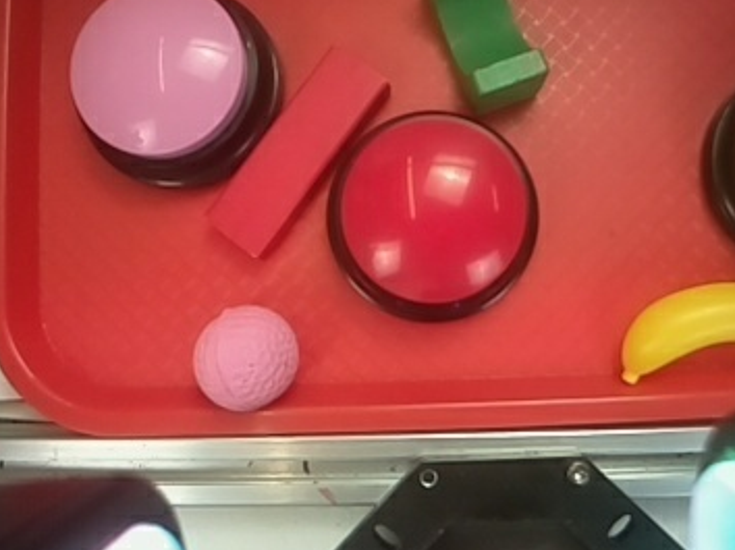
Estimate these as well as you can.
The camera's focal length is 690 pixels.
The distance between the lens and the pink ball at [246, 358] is 11.4 inches.
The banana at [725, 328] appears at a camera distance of 10.7 inches.
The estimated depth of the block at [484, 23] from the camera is 11.8 inches.
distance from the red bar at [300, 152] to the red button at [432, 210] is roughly 2.7 inches
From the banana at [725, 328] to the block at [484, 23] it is 6.6 inches.
